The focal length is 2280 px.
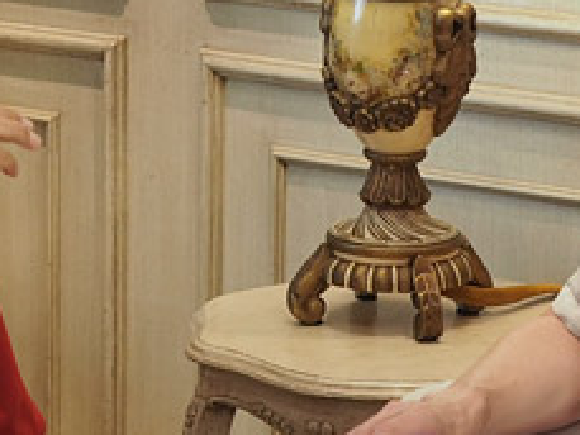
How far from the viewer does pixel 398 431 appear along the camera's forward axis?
2.20 m

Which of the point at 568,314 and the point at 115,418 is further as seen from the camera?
the point at 115,418

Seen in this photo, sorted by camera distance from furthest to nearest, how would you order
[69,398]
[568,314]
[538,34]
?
[69,398]
[538,34]
[568,314]

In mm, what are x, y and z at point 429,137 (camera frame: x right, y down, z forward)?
(168, -97, 2758)

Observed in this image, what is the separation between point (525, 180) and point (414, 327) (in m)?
0.47

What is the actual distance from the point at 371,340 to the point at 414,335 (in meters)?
0.05

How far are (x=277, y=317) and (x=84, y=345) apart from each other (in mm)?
847

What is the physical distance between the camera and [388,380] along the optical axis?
2.57 m

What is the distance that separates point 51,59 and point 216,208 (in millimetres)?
370

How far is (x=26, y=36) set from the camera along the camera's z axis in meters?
3.49

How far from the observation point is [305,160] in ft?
10.8

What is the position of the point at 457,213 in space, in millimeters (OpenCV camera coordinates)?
(235, -5, 3207)

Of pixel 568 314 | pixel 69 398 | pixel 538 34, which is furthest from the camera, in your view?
pixel 69 398

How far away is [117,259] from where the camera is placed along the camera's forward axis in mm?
3511

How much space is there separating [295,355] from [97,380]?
992mm

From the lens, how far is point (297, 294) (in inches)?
109

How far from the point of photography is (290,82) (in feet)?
10.8

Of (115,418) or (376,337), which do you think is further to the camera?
(115,418)

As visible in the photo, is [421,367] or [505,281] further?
[505,281]

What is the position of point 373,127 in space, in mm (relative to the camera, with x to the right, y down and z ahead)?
(100, -108, 2723)

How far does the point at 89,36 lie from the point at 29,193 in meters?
0.30

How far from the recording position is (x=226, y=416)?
2743mm

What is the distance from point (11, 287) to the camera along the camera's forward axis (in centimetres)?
366
